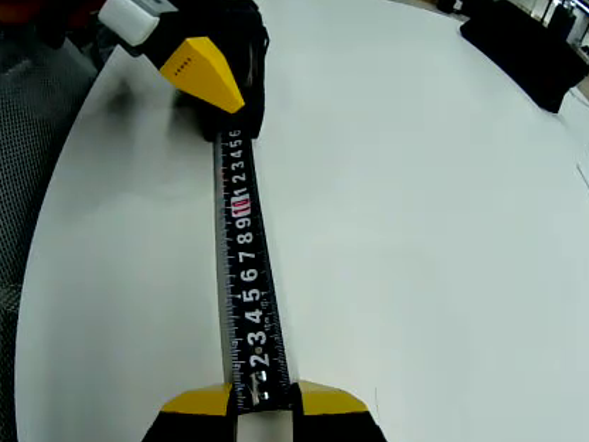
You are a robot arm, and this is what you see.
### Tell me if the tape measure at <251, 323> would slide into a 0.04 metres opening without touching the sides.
yes

